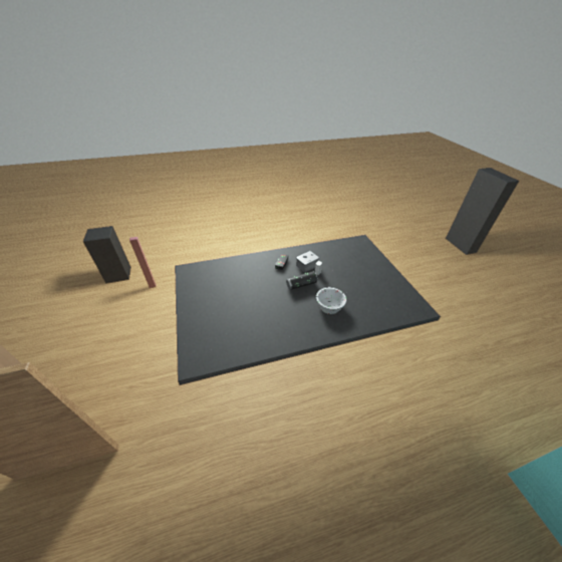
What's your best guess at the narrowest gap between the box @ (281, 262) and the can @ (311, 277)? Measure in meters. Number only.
0.099
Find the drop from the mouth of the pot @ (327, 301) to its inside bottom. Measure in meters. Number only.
0.041
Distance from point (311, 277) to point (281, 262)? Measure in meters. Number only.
0.188
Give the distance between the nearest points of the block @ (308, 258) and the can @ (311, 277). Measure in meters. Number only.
0.045
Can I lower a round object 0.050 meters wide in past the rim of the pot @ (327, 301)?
Yes
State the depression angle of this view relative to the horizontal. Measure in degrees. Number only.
42
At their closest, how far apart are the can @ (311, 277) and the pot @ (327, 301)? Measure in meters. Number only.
0.076
